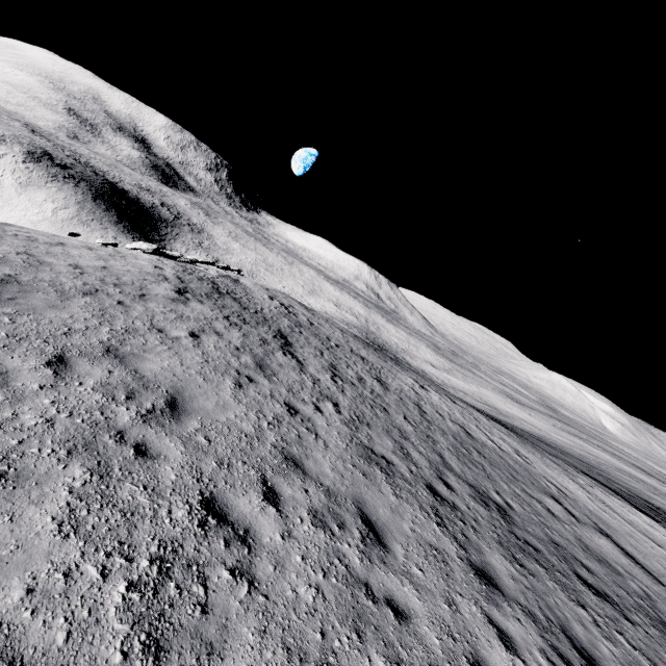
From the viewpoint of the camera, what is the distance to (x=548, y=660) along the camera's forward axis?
5074 millimetres

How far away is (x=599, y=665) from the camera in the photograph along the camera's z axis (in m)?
5.56

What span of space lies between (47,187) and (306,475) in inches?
3178

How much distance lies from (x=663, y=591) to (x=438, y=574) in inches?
397

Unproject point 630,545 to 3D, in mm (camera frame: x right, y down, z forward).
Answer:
(11222, 8038, 12578)

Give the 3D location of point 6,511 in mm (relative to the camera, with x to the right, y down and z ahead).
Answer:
(-3151, 1724, 3217)

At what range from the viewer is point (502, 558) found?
707 cm

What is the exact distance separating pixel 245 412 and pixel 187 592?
3.89m

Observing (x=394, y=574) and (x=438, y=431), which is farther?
(x=438, y=431)

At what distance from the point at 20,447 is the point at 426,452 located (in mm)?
9712

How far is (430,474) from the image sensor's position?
9.18m

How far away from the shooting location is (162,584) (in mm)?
3332

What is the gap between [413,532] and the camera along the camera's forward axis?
6305 mm

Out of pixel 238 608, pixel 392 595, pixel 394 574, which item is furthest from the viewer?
pixel 394 574

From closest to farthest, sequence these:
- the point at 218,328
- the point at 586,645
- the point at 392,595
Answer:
the point at 392,595 < the point at 586,645 < the point at 218,328

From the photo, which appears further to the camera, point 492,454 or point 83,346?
point 492,454

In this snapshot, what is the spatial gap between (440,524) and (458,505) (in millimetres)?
1556

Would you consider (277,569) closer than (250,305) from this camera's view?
Yes

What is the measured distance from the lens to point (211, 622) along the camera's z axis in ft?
10.6

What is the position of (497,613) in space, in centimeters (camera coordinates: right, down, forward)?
(270, 459, 545)

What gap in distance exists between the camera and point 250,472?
5.48m

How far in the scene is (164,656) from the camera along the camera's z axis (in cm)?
284

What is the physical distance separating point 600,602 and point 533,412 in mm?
72827
